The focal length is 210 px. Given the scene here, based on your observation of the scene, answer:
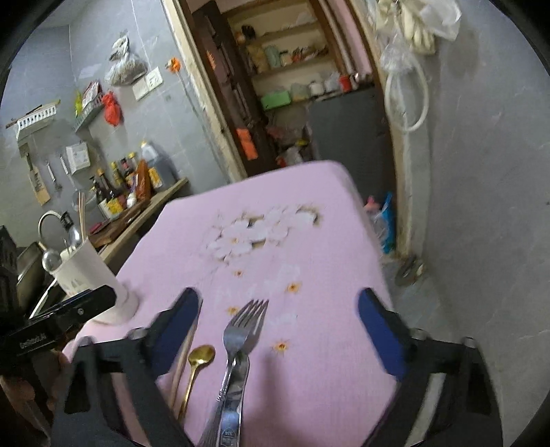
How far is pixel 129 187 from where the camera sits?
880mm

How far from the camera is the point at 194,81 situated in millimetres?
640

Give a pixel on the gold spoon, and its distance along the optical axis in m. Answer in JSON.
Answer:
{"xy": [199, 361], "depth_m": 0.157}

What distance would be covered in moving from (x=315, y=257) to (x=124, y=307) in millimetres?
280

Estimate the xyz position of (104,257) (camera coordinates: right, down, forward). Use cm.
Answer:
(-50.6, 7.7, 46.5)

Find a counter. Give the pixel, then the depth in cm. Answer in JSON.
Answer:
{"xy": [148, 210], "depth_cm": 67.5}

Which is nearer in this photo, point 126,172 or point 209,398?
point 209,398

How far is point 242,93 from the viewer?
130.7 cm

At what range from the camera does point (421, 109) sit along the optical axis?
1.756 feet

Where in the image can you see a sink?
(31,261)

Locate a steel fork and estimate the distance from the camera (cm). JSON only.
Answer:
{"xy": [242, 340], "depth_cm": 15.5}

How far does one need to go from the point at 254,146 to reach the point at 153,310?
1.474 metres

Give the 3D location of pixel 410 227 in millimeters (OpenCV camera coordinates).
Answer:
(652, -22, 881)

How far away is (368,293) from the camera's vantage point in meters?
0.097

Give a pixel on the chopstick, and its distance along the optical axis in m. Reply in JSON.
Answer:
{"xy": [182, 361], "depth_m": 0.161}

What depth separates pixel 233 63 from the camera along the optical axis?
1181 mm

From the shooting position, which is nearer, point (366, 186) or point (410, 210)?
point (410, 210)

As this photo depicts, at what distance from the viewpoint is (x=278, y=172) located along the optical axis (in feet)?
1.574

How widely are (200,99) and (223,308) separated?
816 millimetres

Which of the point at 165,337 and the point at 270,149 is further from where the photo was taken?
the point at 270,149

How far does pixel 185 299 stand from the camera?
9.1cm

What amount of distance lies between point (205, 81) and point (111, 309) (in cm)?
84.1
